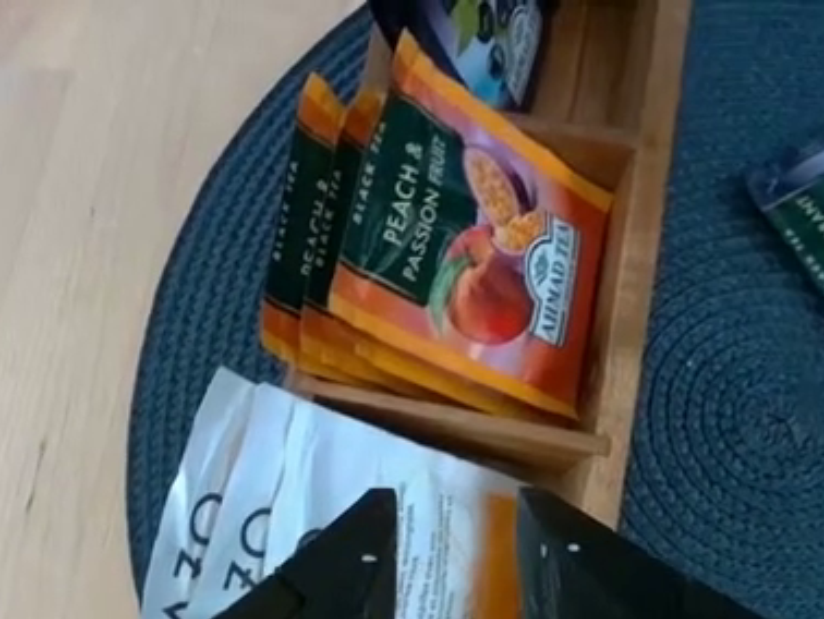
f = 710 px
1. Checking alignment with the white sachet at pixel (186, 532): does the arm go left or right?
Left
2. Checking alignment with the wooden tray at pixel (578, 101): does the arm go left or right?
Right
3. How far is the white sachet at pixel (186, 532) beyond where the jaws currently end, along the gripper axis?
1.5 centimetres
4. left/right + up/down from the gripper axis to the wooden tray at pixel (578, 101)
Right 5.3 centimetres; up 6.8 centimetres
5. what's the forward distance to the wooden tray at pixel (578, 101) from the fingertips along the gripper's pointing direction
14.2 centimetres
